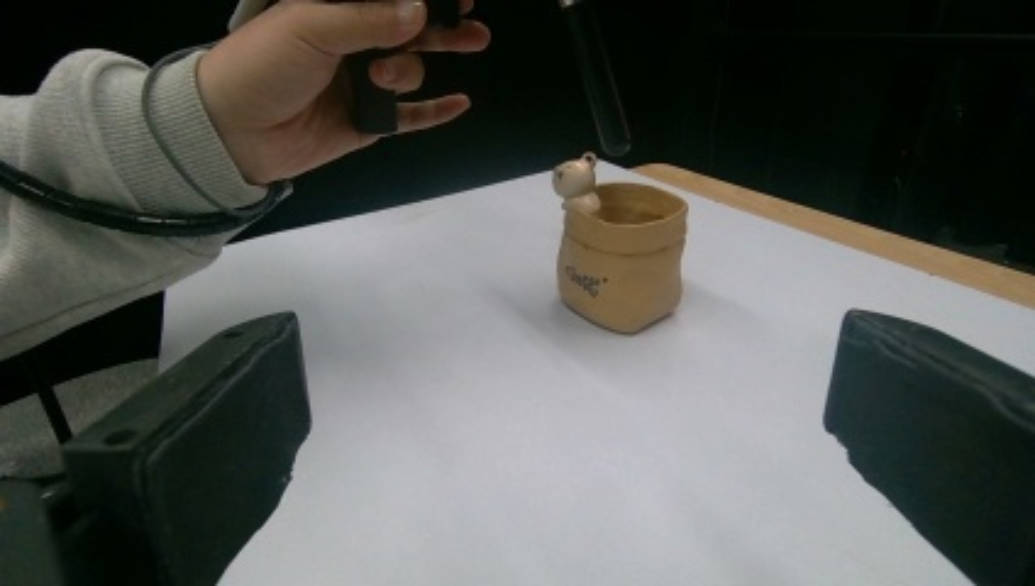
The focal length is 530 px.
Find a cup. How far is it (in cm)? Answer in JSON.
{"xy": [621, 257], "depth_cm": 31.7}
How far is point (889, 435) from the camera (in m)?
0.075
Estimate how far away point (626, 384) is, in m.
0.300
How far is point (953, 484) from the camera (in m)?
0.066
